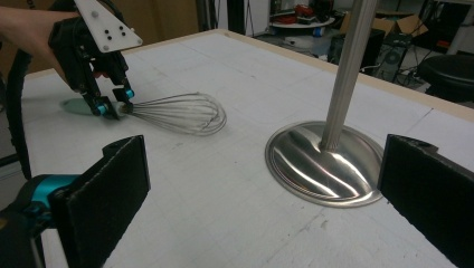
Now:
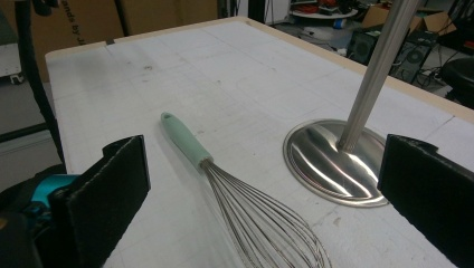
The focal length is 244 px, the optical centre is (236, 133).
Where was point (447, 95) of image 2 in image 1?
[426, 91]
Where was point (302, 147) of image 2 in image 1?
[284, 151]
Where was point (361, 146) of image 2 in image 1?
[344, 145]
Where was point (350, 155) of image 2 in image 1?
[333, 155]
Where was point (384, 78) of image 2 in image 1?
[356, 73]
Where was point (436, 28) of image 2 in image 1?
[409, 30]
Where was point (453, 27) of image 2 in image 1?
[424, 28]
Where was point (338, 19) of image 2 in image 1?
[316, 28]
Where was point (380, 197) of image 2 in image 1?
[367, 195]
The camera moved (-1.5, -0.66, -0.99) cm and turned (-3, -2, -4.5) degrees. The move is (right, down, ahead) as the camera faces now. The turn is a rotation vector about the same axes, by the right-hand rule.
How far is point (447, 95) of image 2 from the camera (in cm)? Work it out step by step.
In image 1: (426, 91)
Lens distortion: small
Without the rotation = (426, 91) rotated by (3, 2, 4.5) degrees = (445, 92)
Parallax in y = 92 - 95 = -3 px, too small to triangulate
Depth by eye ≈ 100.8 cm
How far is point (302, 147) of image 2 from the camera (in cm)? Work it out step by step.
In image 1: (284, 151)
Lens distortion: small
Without the rotation = (284, 151) rotated by (3, 2, 4.5) degrees = (292, 142)
Parallax in x = 292 - 302 = -10 px
Pixels from centre = 292 - 236 = 56 px
Depth = (focal length · move right - pixels from centre · move ahead) / parallax = (244 · (-1.5) - 56 · (-0.99)) / (-10) = (-366 - (-55.44)) / (-10) = -310.56 / (-10) = 31.1 cm
